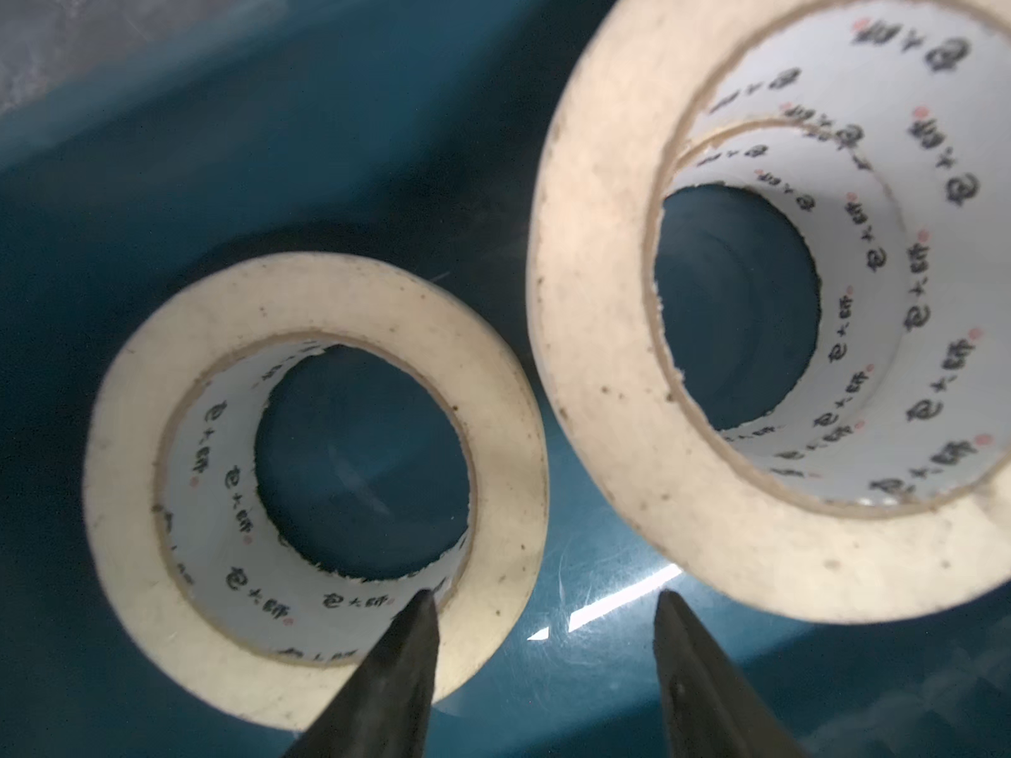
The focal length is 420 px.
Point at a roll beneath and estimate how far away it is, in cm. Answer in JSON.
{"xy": [250, 625], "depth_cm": 11.4}
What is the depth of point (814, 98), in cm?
9.0
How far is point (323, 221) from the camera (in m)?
0.118
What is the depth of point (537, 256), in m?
0.065
